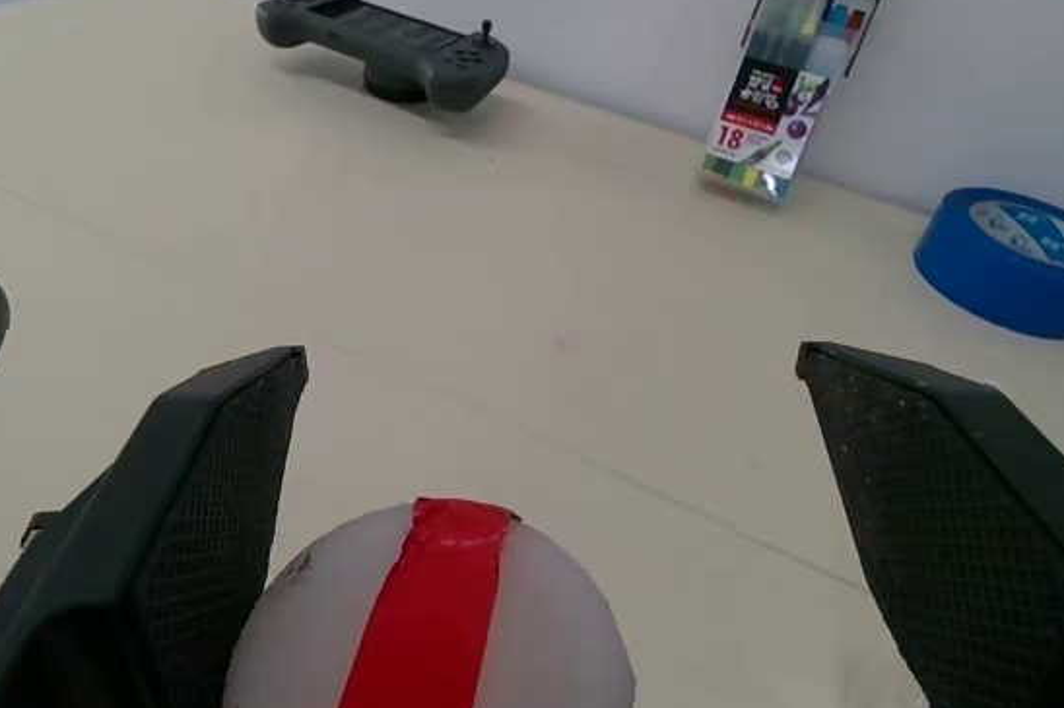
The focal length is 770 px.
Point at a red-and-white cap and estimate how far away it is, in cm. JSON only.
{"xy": [432, 646], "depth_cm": 6.7}
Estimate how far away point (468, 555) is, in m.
0.07
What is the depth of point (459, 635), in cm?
6.8
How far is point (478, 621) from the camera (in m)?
0.07
